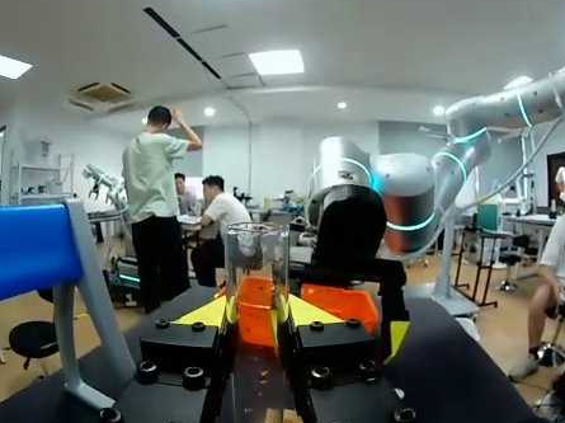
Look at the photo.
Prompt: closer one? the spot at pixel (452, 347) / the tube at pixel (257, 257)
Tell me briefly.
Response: The tube at pixel (257, 257).

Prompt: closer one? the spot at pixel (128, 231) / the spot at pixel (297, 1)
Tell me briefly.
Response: The spot at pixel (297, 1).

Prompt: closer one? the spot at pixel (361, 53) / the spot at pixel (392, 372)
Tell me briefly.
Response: The spot at pixel (392, 372).

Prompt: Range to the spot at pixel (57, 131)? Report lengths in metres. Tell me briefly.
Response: Maybe 3.34 m.

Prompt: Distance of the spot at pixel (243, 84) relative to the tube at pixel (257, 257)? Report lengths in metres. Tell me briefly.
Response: Approximately 4.03 m.

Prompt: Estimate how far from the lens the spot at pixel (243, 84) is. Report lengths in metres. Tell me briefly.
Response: I'd say 3.63 m.

